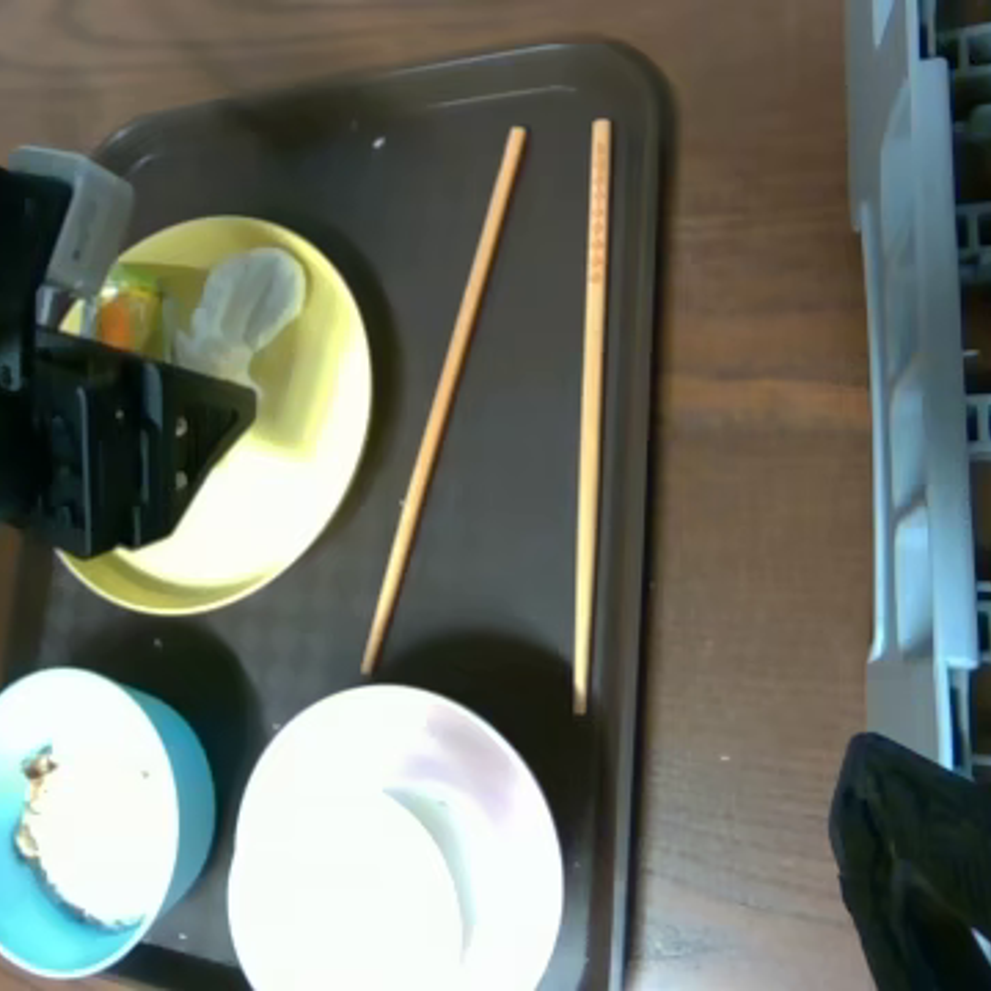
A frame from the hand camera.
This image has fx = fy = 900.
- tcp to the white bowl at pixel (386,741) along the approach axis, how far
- 18.4 cm
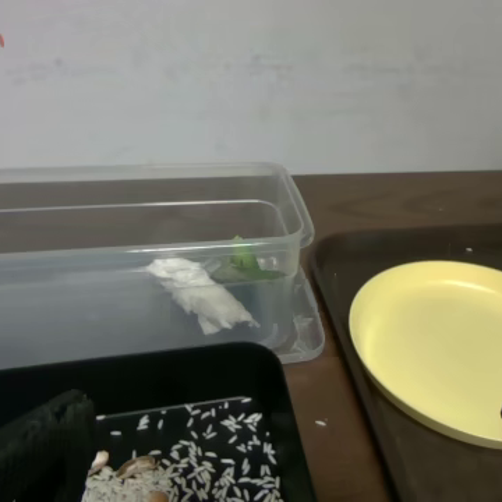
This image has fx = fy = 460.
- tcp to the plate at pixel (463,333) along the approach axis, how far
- 22.2 cm
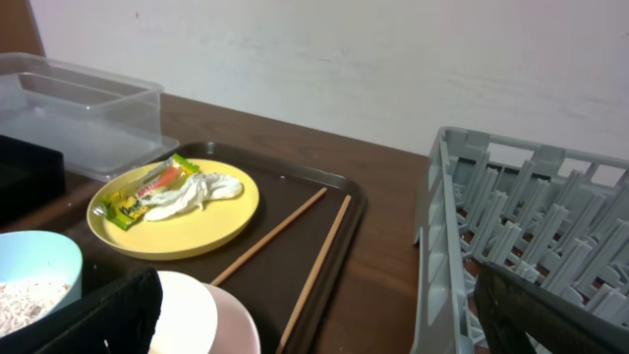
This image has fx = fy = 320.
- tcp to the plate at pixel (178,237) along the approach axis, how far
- 21.2 cm
